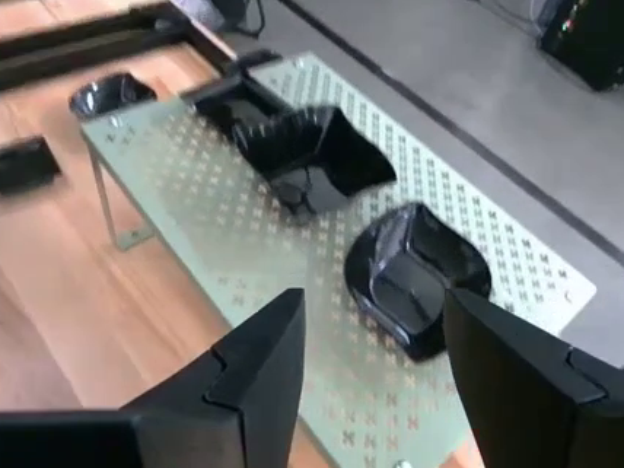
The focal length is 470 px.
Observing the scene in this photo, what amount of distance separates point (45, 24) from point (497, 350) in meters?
0.743

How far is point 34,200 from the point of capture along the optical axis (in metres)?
0.469

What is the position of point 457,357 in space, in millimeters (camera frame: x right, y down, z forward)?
(30, 25, 96)

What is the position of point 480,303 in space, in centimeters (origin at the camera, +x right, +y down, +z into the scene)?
(3.4, 1.4, 9.3)

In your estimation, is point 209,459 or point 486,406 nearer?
point 209,459

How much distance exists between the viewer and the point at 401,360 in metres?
0.269

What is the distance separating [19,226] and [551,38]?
292.6 centimetres

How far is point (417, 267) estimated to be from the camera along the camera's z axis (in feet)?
0.987

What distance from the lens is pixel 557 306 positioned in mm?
305

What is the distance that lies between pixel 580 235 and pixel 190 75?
1.690 meters

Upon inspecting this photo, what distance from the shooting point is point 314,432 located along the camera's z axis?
0.787ft

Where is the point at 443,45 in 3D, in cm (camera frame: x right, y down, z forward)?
(72.5, -102.8, 253.2)

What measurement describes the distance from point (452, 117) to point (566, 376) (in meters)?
2.244

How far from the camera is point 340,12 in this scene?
2599 mm

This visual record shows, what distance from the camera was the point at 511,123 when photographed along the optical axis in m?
2.184

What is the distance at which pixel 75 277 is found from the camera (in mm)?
424

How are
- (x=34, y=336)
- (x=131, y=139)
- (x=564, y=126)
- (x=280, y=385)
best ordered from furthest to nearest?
(x=564, y=126) > (x=34, y=336) > (x=131, y=139) > (x=280, y=385)

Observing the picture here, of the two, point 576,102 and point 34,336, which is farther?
point 576,102

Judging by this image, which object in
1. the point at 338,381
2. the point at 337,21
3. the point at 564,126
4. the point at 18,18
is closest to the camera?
the point at 338,381

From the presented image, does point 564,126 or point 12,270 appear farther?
point 564,126

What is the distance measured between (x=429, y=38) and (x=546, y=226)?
1333 millimetres

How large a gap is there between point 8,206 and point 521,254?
45.6cm

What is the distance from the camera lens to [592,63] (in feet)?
8.038
